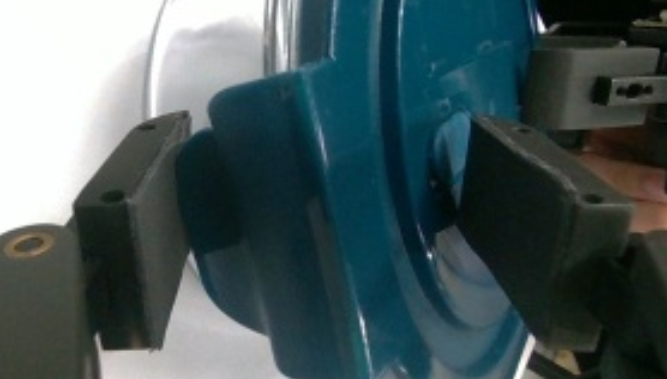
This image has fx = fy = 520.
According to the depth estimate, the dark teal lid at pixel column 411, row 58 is 101 mm from the camera.
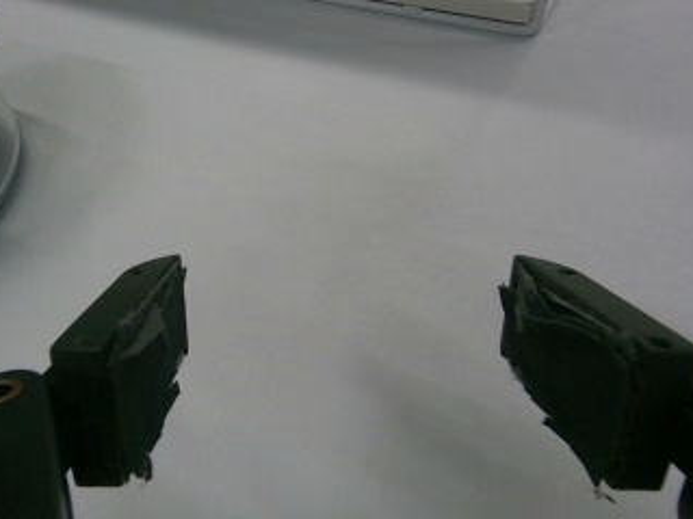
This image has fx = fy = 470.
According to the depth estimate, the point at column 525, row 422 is 142 mm from the camera.
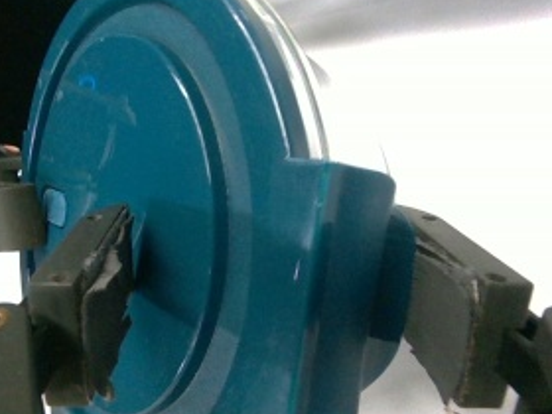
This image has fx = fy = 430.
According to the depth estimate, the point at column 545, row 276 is 121 mm from the camera.
